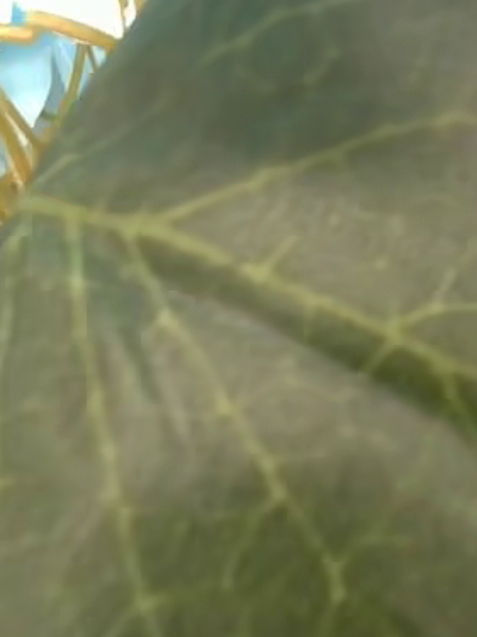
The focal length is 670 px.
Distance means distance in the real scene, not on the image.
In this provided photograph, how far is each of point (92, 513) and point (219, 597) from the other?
1.6cm

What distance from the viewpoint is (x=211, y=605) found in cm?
6.7

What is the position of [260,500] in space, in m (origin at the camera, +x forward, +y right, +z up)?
(0.068, 0.002, -0.019)

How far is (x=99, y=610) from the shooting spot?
0.067 m

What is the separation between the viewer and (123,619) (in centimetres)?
6.7

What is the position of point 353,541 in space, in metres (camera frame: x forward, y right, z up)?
(0.067, 0.012, -0.023)

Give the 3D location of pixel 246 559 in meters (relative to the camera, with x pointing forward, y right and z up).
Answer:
(0.067, 0.001, -0.025)

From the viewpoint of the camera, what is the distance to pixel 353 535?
0.219ft

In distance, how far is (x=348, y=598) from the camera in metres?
0.065

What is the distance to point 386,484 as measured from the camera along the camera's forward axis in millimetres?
67

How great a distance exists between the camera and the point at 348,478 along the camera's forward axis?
0.068m

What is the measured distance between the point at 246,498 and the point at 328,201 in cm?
3.3

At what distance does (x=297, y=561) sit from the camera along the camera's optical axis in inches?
2.63

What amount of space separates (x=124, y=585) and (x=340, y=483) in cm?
2.5

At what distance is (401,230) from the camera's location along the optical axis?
7.2cm
